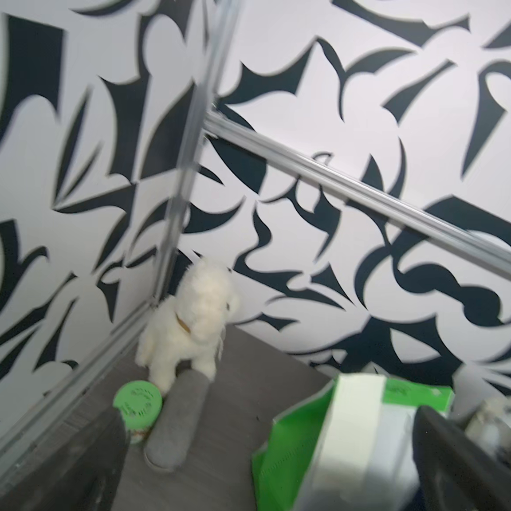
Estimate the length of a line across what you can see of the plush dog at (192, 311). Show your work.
Actual span ≈ 22.4 cm
Opposite edges: (164, 395), (210, 259)
Span in pixels = √((210 − 164)² + (395 − 259)²) = 144 px
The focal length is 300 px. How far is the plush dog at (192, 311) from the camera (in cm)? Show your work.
Distance from the camera = focal length × actual span ÷ span in pixels = 300 × 22.4 ÷ 144 = 46.7 cm
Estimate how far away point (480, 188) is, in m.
0.52
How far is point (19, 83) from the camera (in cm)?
26.4
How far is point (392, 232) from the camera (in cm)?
58.1
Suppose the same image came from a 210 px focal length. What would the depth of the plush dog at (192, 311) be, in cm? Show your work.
Distance from the camera = focal length × actual span ÷ span in pixels = 210 × 22.4 ÷ 144 = 32.7 cm
